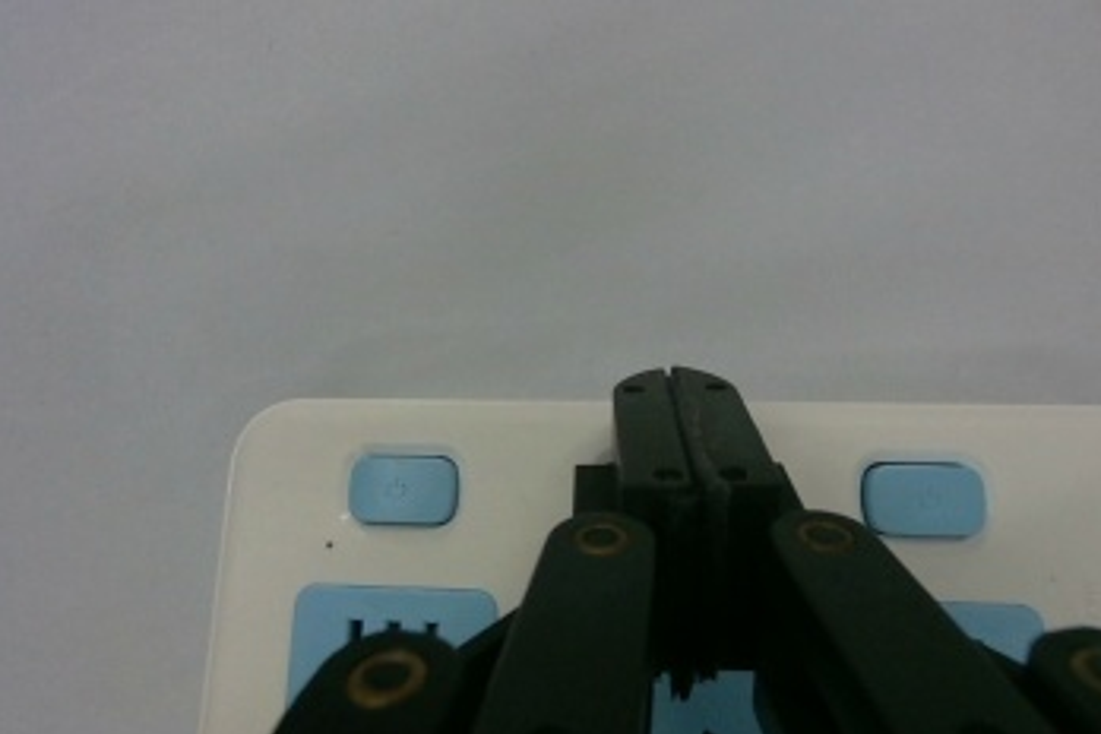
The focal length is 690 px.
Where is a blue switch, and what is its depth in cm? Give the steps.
Location: (403, 485)
Endpoints: (349, 490), (457, 490)
Size in the image = 457 - 349 = 108 px
Actual size ≈ 1.8 cm
Depth = focal length × actual size / size in the image = 690 × 1.8 / 108 = 11.5 cm
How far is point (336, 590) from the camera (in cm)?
11.3
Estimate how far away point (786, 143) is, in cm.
15.4
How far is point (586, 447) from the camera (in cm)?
11.5
